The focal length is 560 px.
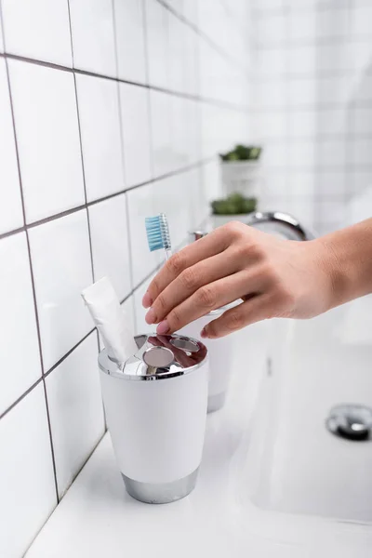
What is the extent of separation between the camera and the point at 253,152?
117 cm

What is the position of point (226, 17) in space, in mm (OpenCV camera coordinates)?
(87, -564, 1198)

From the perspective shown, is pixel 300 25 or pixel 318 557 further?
pixel 300 25

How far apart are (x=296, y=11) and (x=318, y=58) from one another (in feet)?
0.47

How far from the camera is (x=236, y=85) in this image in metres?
1.38

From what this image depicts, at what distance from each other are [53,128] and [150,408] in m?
0.22

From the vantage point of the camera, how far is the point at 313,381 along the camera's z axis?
0.86 m

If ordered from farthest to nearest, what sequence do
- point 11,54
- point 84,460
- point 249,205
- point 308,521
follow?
point 249,205 > point 84,460 > point 308,521 > point 11,54

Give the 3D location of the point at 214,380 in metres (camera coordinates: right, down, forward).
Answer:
(0.03, 0.11, 0.58)

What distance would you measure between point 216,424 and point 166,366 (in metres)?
0.21

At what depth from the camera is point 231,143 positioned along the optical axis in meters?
1.35

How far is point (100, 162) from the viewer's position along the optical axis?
20.8 inches

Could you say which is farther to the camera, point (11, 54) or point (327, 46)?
point (327, 46)

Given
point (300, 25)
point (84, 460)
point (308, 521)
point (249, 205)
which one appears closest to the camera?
point (308, 521)

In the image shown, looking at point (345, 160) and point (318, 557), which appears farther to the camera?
point (345, 160)

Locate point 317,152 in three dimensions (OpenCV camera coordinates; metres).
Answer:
(0.39, -0.38, 1.65)

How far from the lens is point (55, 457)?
0.45 metres

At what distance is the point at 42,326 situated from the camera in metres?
0.42

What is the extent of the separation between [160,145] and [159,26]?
0.50ft

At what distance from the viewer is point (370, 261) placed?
496mm

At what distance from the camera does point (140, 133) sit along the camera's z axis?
659 millimetres

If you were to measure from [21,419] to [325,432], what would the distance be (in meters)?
0.46

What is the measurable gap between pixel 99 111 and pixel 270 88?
4.01 ft
